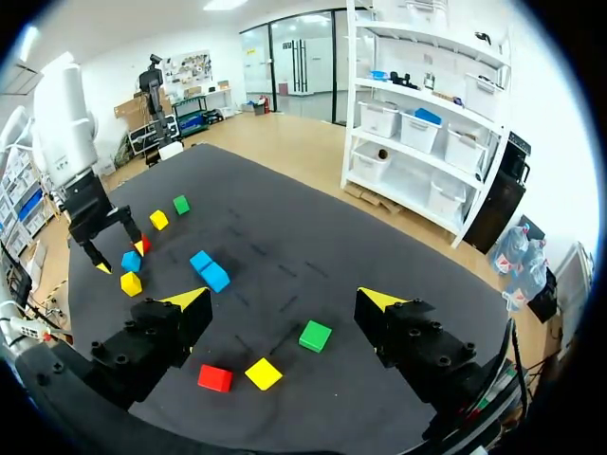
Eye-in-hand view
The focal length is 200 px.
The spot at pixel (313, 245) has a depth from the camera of 35.3 centimeters.
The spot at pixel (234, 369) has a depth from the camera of 20.0 centimeters.
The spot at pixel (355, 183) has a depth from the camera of 170.9 centimeters.
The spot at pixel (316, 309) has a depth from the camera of 26.5 centimeters.
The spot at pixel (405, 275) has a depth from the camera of 29.2 centimeters.
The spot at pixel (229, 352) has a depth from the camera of 21.8 centimeters.
